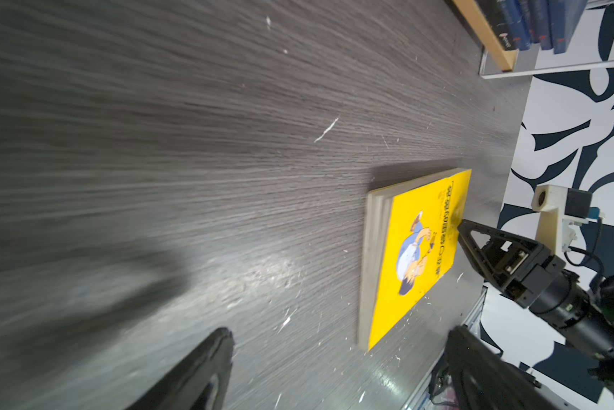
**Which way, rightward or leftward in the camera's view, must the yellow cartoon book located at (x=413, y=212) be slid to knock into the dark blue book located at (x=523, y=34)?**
rightward

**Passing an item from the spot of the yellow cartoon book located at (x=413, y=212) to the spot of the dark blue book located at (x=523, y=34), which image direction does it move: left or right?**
right

